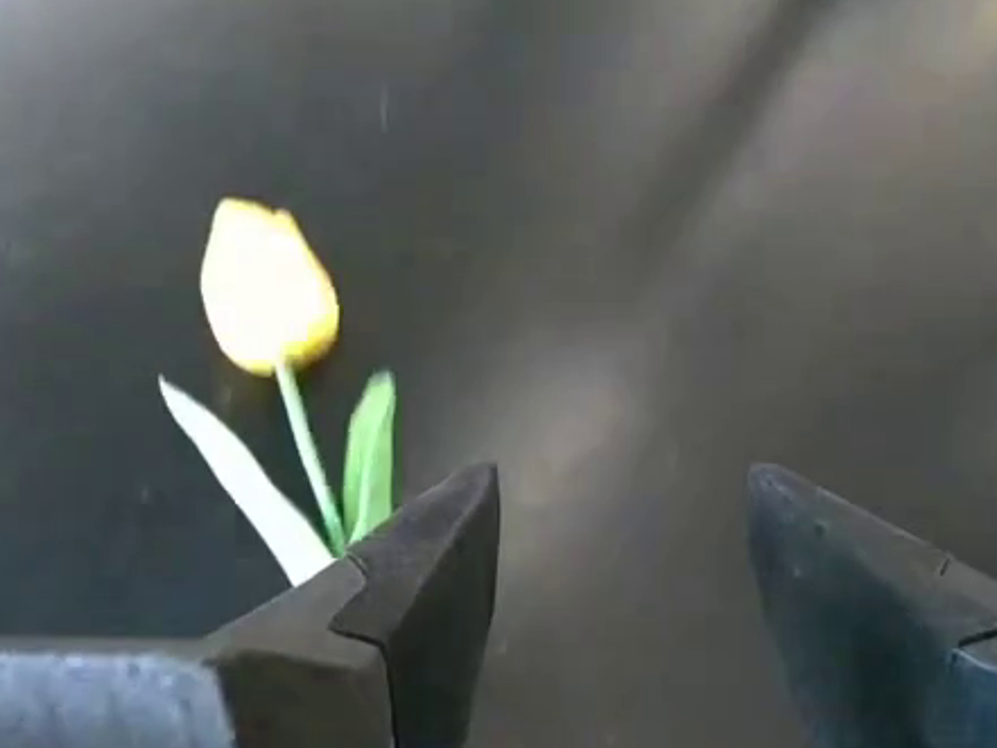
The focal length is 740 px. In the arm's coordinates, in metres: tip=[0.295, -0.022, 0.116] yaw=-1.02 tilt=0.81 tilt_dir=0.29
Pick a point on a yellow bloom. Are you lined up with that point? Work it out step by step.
Yellow bloom: at (267, 285)
Spot straight below the gripper: (489, 605)
Gap right in the image ≈ -0.076 m
Gap up in the image ≈ 0.085 m
Image right, in the arm's axes = (cos(yaw), sin(yaw)) = (cos(-1.02), sin(-1.02)) = (0.523, -0.852)
Image up, in the arm's axes = (-sin(yaw), cos(yaw)) = (0.852, 0.523)
Move = gap right × image right + gap up × image up = -0.076 × (0.523, -0.852) + 0.085 × (0.852, 0.523) = (0.033, 0.109) m
Target = tip + move = (0.295, -0.022) + (0.033, 0.109) = (0.328, 0.087) m
Distance to move = √(0.033² + 0.109²) = 0.114 m
Lined up (within 0.02 m)? 0.114 ≥ 0.02, so no
